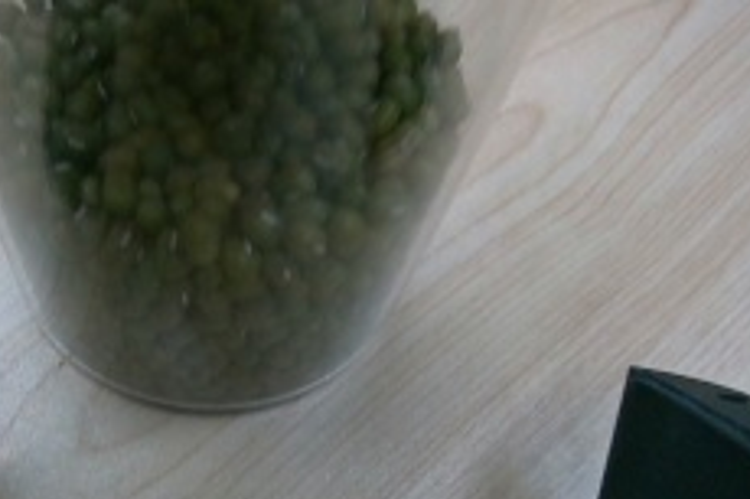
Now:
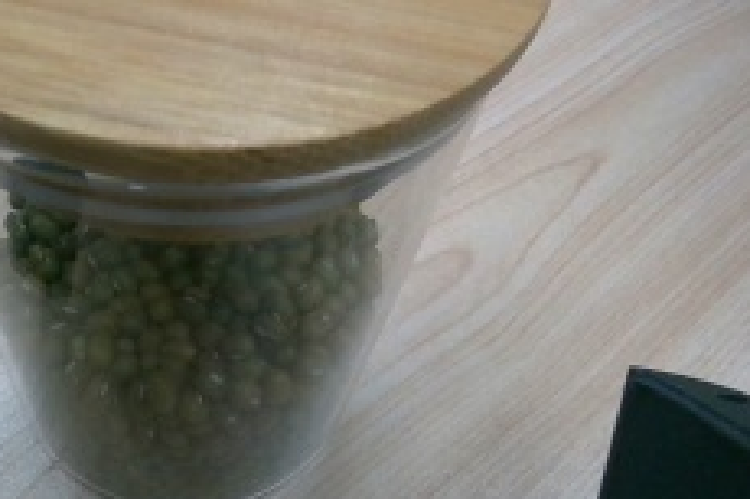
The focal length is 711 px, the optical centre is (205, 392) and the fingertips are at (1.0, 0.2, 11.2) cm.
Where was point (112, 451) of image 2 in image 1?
[135, 330]
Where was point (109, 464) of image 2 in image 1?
[131, 350]
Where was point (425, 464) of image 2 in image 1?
[500, 351]
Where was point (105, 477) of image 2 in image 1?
[126, 369]
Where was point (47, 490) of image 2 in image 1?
[57, 391]
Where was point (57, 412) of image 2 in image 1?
[66, 284]
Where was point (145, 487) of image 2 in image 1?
[173, 379]
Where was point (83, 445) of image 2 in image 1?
[99, 326]
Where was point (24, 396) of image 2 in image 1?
[26, 280]
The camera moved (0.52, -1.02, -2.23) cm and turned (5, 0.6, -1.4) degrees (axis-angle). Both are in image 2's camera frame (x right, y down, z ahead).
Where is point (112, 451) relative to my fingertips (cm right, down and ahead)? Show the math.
Match in image 1: (135, 330)
Lens distortion: small
Corrected for the turn = (135, 330) rotated by (-5, -0.6, 1.4) degrees = (129, 390)
Shift in y = 390 - 451 = -61 px
Pixels from centre = 390 - 392 = -2 px
Depth = (focal length * move down - pixels from centre * move ahead) / shift = (711 * (-1.02) - (-2) * (-2.23)) / (-61) = (-725.22 - 4.46) / (-61) = -729.68 / (-61) = 12.0 cm
Right of the camera = (x - centre x) * depth / focal length = (112 - 205) * 12.0 / 711 = -1.6 cm
Down from the camera = (y - centre y) * depth / focal length = (451 - 392) * 12.0 / 711 = 1.0 cm
Offset = (right, down, depth) - fingertips = (-1.6, 1.0, 12.0) - (1.0, 0.2, 11.2) = (-2.6, 0.8, 0.8) cm
If I closed now, would that point be between the fingertips? maybe
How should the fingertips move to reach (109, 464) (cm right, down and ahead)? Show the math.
Match in image 1: (131, 350)
Lens distortion: small
Corrected for the turn = (131, 350) rotated by (-5, -0.6, 1.4) degrees = (124, 410)
Shift in y = 410 - 464 = -54 px
Pixels from centre = 410 - 392 = 18 px
Depth = (focal length * move down - pixels from centre * move ahead) / shift = (711 * (-1.02) - 18 * (-2.23)) / (-54) = (-725.22 - (-40.14)) / (-54) = -685.08 / (-54) = 12.7 cm
Right of the camera = (x - centre x) * depth / focal length = (109 - 205) * 12.7 / 711 = -1.7 cm
Down from the camera = (y - centre y) * depth / focal length = (464 - 392) * 12.7 / 711 = 1.3 cm
Offset = (right, down, depth) - fingertips = (-1.7, 1.3, 12.7) - (1.0, 0.2, 11.2) = (-2.7, 1.1, 1.5) cm
If I closed now, would that point be between the fingertips? maybe
